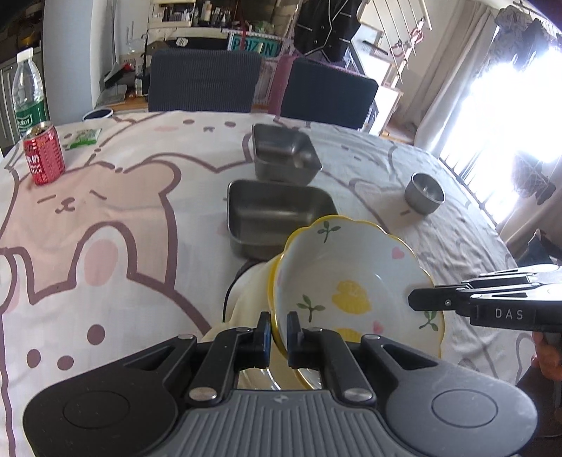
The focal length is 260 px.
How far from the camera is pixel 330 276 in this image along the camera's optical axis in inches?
7.97

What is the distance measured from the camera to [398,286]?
20.8 cm

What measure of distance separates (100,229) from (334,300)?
0.28 m

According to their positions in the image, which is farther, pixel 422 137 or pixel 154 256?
pixel 422 137

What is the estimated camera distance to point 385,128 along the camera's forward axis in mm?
2400

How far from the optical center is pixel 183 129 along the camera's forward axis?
450mm

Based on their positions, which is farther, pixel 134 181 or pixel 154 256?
pixel 134 181

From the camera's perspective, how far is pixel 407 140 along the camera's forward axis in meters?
2.42

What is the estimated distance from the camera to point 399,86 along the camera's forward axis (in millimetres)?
2030

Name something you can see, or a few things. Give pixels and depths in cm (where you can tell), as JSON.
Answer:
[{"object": "table", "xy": [123, 197], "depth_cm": 31.3}, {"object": "window", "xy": [506, 105]}, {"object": "larger steel tray", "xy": [278, 211], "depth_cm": 35.4}, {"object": "floral bowl", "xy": [355, 288], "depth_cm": 20.5}]

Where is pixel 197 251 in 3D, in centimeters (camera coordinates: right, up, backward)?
(-9.4, 0.6, -29.0)

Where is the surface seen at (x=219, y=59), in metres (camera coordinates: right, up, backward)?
(-0.202, 0.657, -0.675)

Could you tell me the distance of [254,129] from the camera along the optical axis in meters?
0.42

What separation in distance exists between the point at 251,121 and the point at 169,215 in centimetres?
33.2

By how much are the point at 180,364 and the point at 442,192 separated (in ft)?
1.87

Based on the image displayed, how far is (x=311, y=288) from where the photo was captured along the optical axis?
0.634 ft

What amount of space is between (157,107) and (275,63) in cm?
132.3

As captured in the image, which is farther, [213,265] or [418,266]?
[213,265]
